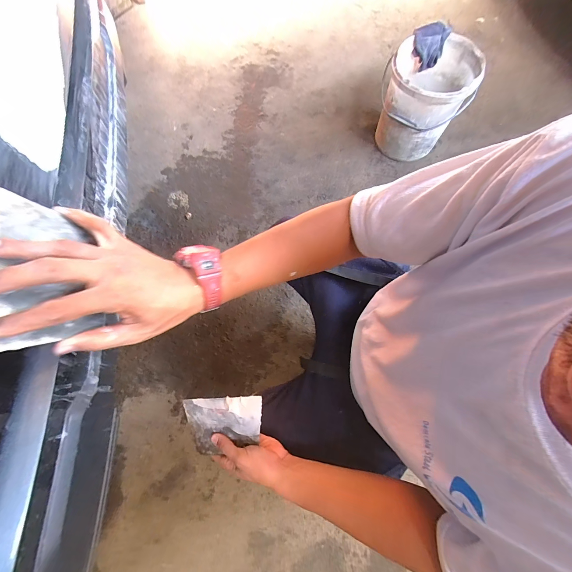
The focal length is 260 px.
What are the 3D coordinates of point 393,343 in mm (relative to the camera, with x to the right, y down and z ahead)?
(162, 86, 394)

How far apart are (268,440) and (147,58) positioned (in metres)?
1.811

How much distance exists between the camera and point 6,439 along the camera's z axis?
0.293m

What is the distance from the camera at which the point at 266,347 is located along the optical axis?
0.902 meters

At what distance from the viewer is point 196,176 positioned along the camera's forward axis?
3.725 ft

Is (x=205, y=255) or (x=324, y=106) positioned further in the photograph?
(x=324, y=106)

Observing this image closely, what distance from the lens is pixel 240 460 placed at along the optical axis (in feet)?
1.404

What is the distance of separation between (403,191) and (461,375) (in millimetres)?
201

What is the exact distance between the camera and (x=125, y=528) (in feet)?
2.482

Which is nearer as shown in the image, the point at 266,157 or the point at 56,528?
the point at 56,528

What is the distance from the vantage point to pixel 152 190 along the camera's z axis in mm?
1124

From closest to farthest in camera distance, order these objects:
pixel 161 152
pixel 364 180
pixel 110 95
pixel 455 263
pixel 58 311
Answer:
pixel 58 311 < pixel 455 263 < pixel 110 95 < pixel 364 180 < pixel 161 152

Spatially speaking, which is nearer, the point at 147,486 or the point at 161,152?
the point at 147,486

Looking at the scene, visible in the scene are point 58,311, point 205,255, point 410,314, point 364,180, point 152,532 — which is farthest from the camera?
point 364,180

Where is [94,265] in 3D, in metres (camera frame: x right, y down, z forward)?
(-0.173, -0.018, 0.237)

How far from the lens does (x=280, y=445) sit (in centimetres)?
47.4

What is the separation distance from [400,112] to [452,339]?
1025 millimetres

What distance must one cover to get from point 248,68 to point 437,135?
0.994 m

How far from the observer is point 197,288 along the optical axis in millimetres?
307

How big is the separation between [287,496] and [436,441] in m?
0.255

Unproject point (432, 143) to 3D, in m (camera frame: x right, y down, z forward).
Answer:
(0.587, -0.573, 1.055)

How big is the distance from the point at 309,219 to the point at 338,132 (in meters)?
1.050

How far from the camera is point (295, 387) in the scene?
546 mm
